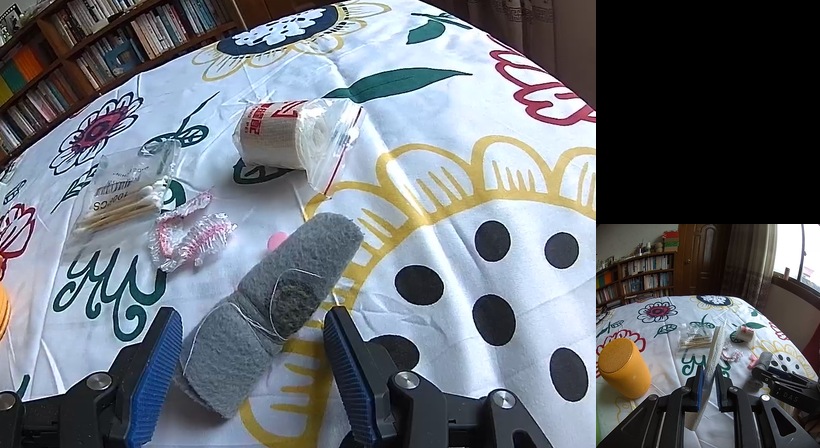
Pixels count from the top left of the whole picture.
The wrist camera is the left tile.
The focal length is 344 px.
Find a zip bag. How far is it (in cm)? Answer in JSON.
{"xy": [291, 139], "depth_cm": 16.5}
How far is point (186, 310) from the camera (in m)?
0.156
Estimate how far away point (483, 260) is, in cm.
11.4
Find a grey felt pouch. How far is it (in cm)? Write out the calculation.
Position in the image: (280, 300)
Opposite edges: (239, 283), (298, 330)
Span in the image = sqrt((298 - 239)**2 + (330 - 283)**2) = 75 px
Actual span ~ 2.9 cm
Distance from the camera = focal length * actual span / span in the image = 344 * 2.9 / 75 = 13.3 cm
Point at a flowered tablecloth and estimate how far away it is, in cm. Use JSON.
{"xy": [532, 277], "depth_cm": 10.0}
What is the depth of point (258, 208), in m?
0.183
